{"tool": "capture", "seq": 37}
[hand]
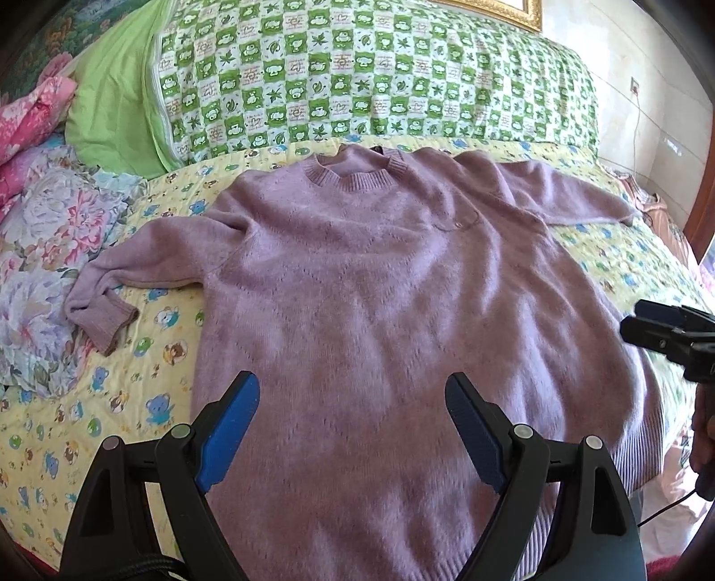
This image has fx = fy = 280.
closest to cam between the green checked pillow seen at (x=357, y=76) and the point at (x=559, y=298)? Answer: Going with the point at (x=559, y=298).
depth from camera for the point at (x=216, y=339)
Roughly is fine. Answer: Approximately 24 centimeters.
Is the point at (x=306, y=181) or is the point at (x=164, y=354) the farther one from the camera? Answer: Farther: the point at (x=306, y=181)
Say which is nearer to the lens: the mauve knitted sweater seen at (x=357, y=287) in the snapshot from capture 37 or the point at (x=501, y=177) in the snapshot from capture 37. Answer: The mauve knitted sweater seen at (x=357, y=287) in the snapshot from capture 37 is closer to the camera.
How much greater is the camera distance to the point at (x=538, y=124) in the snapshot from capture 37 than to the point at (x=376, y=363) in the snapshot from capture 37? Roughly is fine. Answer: Roughly 25 centimeters.
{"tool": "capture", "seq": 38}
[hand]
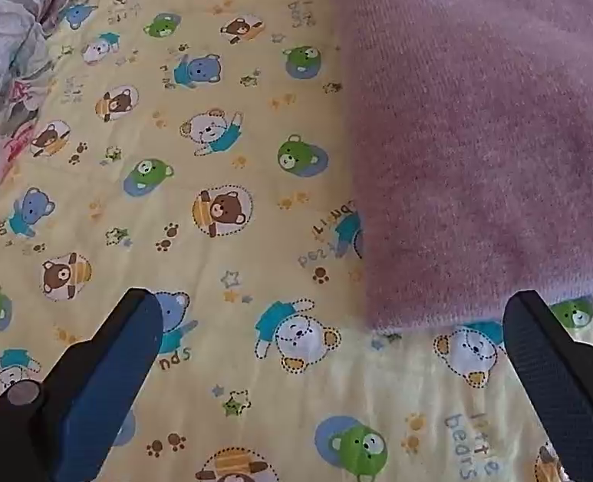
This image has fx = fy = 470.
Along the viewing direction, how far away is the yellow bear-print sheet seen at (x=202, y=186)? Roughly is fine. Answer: I'd estimate 26 centimeters.
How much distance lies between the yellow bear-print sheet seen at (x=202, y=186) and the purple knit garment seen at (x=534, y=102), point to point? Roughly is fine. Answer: About 18 centimeters apart.
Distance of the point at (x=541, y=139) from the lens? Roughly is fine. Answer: I'd estimate 18 centimeters.
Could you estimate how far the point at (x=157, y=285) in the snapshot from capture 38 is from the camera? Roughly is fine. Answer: It's 23 centimeters away.
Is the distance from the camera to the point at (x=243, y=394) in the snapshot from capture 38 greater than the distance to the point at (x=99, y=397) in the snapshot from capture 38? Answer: yep
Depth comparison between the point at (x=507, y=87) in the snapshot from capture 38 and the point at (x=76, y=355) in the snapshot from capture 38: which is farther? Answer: The point at (x=507, y=87) in the snapshot from capture 38 sits farther back.
